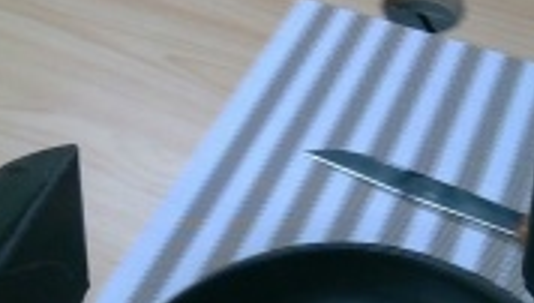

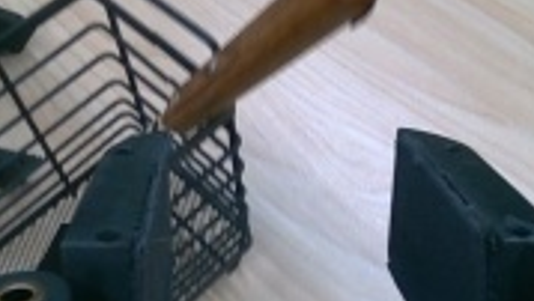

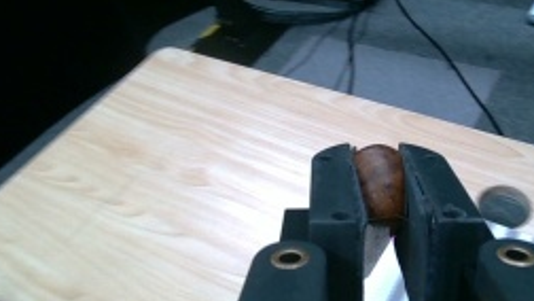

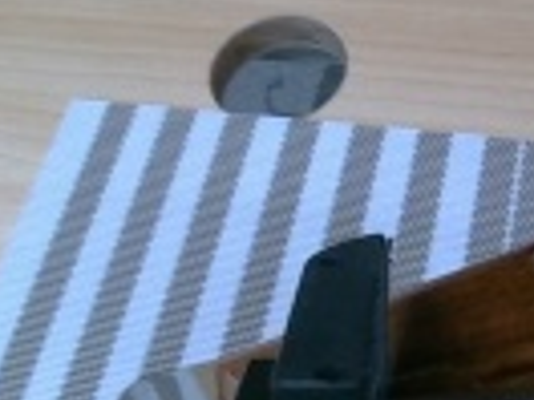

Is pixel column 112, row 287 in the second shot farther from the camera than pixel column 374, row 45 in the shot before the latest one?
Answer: no
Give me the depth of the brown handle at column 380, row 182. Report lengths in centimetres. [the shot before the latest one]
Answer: 10 cm
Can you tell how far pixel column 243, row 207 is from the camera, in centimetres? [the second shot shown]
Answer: 26 cm
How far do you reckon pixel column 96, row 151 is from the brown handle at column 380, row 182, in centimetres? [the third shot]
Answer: 57 cm
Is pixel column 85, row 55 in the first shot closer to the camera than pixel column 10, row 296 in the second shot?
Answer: no
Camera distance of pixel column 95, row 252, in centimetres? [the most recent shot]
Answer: 30 cm
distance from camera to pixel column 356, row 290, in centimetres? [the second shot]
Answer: 29 cm
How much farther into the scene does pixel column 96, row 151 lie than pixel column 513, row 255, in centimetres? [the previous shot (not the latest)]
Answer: 55 cm
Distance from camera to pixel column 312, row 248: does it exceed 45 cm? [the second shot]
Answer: no
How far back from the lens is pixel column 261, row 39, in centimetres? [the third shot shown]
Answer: 180 cm
